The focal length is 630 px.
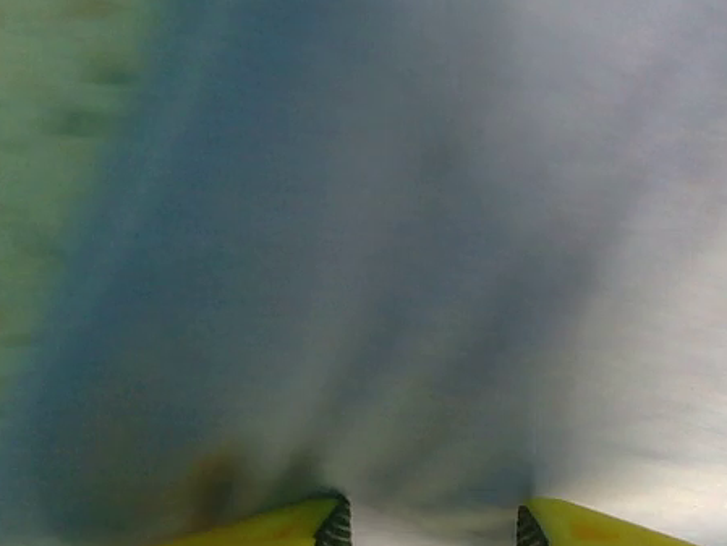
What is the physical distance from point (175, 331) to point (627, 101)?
6.9 centimetres

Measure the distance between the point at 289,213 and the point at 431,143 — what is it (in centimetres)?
2.0

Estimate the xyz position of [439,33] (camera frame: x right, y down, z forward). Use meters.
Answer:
(0.009, -0.029, 0.076)

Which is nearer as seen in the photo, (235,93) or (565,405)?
(235,93)

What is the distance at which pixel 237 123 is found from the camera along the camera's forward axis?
0.241 ft

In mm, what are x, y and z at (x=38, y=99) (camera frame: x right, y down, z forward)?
(-33, -18, 67)

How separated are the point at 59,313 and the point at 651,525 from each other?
12.1cm

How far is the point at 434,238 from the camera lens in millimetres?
86

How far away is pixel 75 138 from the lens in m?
0.07

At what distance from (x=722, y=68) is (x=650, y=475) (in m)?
0.08

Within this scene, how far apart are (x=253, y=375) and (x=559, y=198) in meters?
0.05

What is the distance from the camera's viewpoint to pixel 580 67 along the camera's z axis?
3.27 inches

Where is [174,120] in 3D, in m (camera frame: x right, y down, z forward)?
(-0.021, -0.017, 0.072)

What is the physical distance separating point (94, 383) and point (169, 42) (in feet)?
0.14

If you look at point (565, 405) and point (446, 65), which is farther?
point (565, 405)

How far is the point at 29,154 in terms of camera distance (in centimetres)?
6.9

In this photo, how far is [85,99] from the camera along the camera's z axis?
0.224 feet

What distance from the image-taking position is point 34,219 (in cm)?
7.1

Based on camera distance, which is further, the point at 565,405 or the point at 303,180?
the point at 565,405

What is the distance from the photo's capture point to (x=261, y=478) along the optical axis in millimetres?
93

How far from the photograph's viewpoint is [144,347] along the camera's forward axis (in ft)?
0.26
